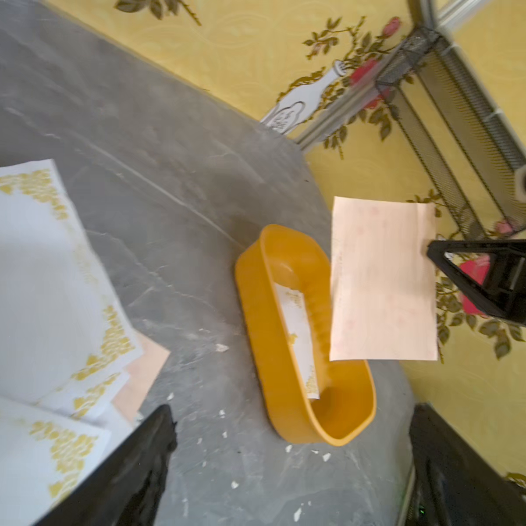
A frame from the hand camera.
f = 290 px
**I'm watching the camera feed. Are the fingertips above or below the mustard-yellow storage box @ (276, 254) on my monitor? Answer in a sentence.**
In the image, the fingertips are below the mustard-yellow storage box @ (276, 254).

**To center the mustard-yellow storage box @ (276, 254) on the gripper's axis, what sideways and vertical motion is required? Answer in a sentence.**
The alignment correction needed for the mustard-yellow storage box @ (276, 254) in the gripper frame is 1.8 cm left and 10.7 cm down.

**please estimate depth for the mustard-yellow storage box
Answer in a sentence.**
The distance between the camera and the mustard-yellow storage box comes out to 43.1 cm.

